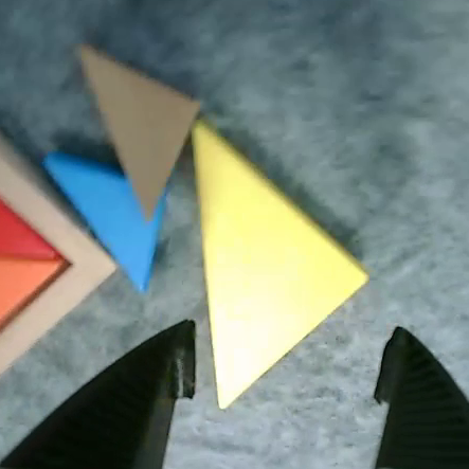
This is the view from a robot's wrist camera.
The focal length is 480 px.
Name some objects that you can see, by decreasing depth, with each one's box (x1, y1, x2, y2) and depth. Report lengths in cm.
yellow triangle block: [193, 122, 367, 409]; 14.4 cm
blue triangle block: [43, 152, 165, 291]; 13.5 cm
brown triangle block: [80, 46, 199, 218]; 12.5 cm

